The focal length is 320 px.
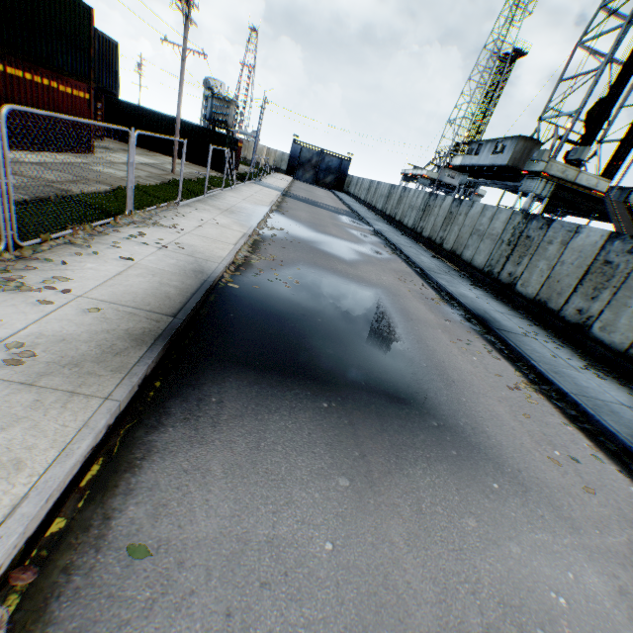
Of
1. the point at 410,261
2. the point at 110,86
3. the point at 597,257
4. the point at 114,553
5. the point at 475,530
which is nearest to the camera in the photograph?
the point at 114,553

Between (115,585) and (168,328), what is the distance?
3.02m

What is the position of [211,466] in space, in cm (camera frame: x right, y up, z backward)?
(-102, -145, -306)

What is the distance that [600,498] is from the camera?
167 inches

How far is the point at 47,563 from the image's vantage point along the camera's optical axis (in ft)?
6.92

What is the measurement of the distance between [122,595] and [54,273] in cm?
480

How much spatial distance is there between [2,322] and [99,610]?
3374 mm

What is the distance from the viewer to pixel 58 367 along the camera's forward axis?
3348mm

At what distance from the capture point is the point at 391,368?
18.9 ft

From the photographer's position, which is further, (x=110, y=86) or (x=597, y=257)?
(x=110, y=86)

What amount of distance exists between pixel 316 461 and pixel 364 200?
147 ft

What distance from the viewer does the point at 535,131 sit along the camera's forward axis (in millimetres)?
24578

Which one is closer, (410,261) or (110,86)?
(410,261)

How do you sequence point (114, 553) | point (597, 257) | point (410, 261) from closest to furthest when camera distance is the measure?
point (114, 553) → point (597, 257) → point (410, 261)

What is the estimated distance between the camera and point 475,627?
248 cm

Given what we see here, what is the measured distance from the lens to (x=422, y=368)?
6125 millimetres

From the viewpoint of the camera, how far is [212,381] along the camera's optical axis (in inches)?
162

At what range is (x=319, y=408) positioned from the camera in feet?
13.9

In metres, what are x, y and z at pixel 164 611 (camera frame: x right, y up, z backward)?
(-0.99, -1.92, -2.06)

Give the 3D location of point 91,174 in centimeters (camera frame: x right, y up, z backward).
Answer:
(-861, 543, -1212)

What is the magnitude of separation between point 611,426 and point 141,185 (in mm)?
15922

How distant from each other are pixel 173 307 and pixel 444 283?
35.5ft

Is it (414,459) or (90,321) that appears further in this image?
(90,321)
